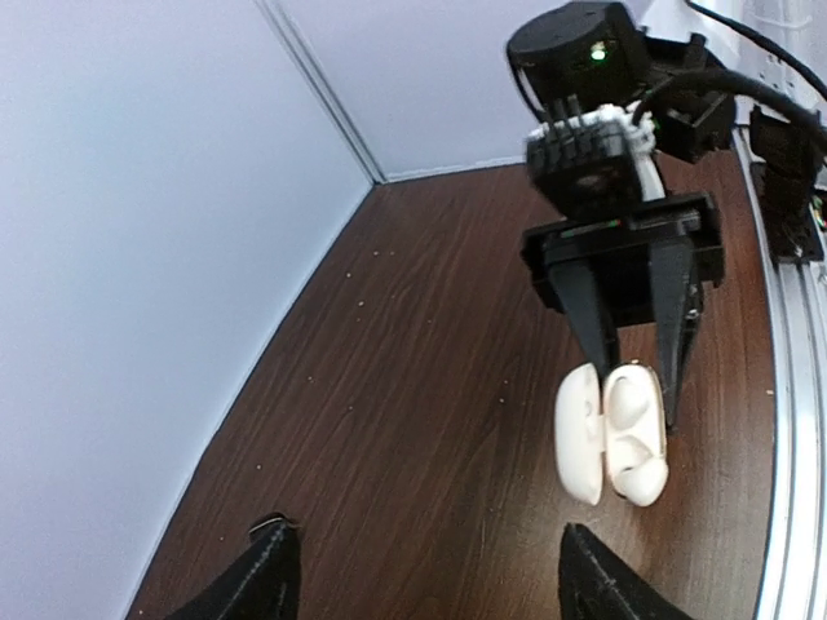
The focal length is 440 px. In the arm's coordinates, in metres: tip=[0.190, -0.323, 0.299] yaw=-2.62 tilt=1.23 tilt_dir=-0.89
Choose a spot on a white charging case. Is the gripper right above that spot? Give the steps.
White charging case: at (622, 429)
Spot straight below the gripper: (576, 618)
Error right in the picture ≈ 0.053 m
Error up in the picture ≈ 0.048 m
Picture right, in the arm's axes = (cos(yaw), sin(yaw)) = (cos(-2.62), sin(-2.62)) = (-0.867, -0.498)
Picture up, in the arm's axes = (-sin(yaw), cos(yaw)) = (0.498, -0.867)
Move = error right × picture right + error up × picture up = 0.053 × (-0.867, -0.498) + 0.048 × (0.498, -0.867) = (-0.022, -0.068) m
Target = tip + move = (0.190, -0.323) + (-0.022, -0.068) = (0.168, -0.391) m
Length of the move = √((-0.022)² + (-0.068)²) = 0.071 m
Lined up (within 0.02 m)? 0.071 ≥ 0.02, so no
